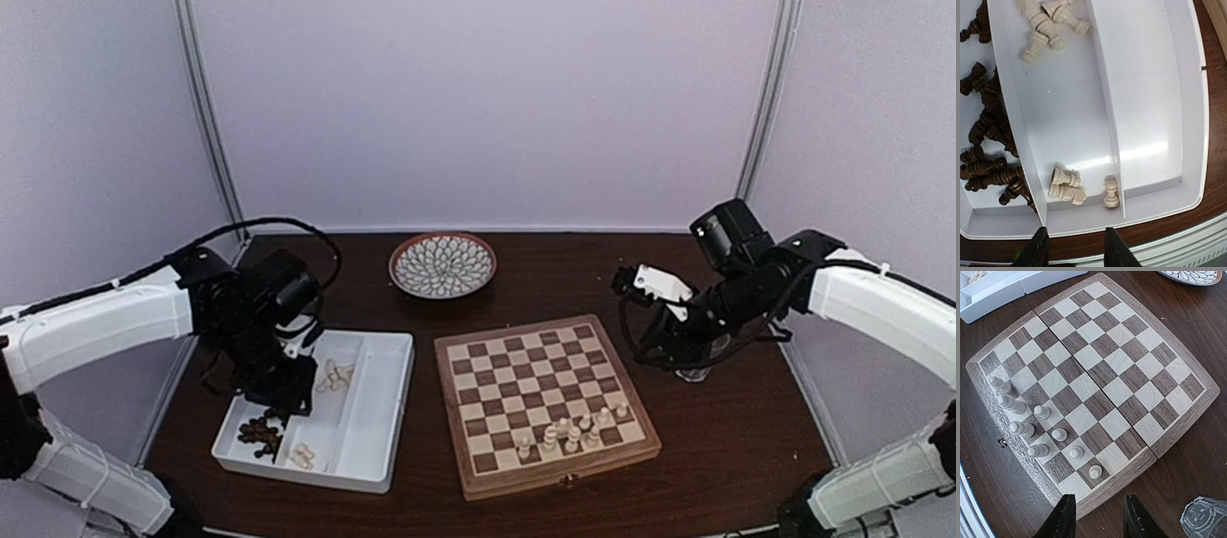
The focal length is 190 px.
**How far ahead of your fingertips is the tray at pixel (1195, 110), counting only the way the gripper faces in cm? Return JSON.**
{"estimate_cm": 7.9}

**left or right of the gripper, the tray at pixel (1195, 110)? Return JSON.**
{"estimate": "right"}

